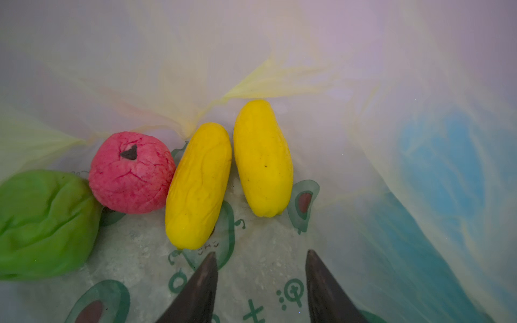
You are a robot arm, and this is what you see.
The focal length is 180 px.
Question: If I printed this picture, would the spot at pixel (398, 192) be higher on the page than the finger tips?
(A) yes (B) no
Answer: A

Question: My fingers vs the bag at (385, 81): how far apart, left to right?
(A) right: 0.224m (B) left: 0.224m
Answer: A

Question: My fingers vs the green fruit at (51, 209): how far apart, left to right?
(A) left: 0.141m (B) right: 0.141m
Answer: A

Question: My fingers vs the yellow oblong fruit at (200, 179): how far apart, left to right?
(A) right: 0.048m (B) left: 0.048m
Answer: B

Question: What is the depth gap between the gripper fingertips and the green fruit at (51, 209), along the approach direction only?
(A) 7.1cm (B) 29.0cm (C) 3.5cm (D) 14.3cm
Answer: C

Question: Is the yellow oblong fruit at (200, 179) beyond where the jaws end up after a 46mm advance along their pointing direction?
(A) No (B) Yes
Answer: B

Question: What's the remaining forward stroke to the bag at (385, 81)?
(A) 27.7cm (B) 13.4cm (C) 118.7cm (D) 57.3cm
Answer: A

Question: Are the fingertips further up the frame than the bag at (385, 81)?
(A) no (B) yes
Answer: A

